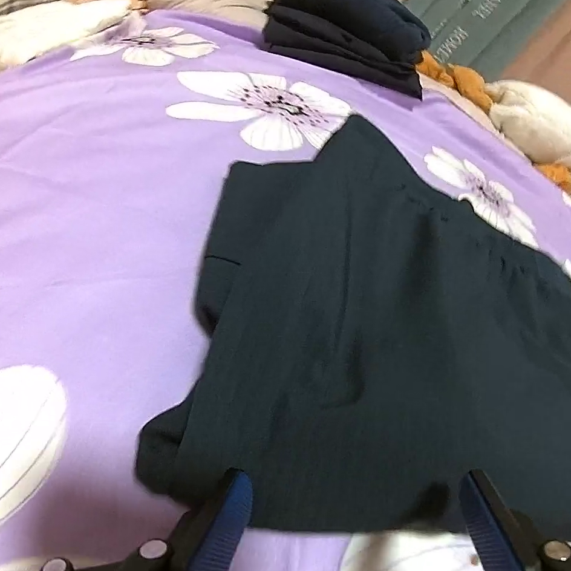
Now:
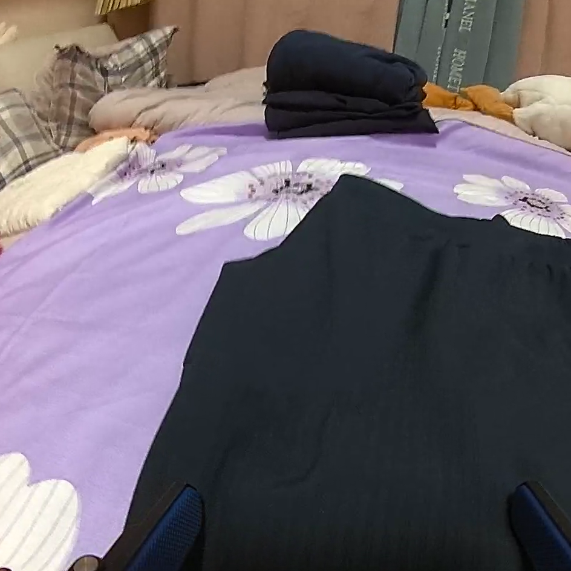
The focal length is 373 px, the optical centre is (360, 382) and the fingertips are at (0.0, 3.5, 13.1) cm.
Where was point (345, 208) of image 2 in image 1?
[359, 150]
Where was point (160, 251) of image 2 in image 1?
[148, 127]
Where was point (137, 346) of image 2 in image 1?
[126, 224]
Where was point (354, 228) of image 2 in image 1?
[366, 174]
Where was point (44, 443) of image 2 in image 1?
[11, 319]
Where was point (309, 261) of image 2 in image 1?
[334, 193]
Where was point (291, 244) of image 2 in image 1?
[313, 170]
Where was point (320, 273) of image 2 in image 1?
[341, 209]
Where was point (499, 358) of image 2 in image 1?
[477, 330]
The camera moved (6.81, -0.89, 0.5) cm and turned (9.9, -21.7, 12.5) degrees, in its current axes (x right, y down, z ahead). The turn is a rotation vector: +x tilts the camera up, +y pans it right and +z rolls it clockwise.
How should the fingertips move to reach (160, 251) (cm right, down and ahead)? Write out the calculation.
In image 1: (148, 127)
Lens distortion: too large to triangulate
Estimated depth ~ 26.7 cm
Right of the camera ~ -16.9 cm
Down from the camera ~ -11.1 cm
Offset = (right, down, depth) - fingertips = (-16.9, -11.1, 26.7) - (0.0, 3.5, 13.1) = (-16.9, -14.6, 13.6) cm
Between the fingers? no
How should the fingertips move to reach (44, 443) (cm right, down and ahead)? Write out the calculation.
In image 1: (11, 319)
Lens distortion: too large to triangulate
Estimated depth ~ 13.9 cm
Right of the camera ~ -16.4 cm
Down from the camera ~ 3.2 cm
Offset = (right, down, depth) - fingertips = (-16.4, 3.2, 13.9) - (0.0, 3.5, 13.1) = (-16.4, -0.3, 0.8) cm
Between the fingers? no
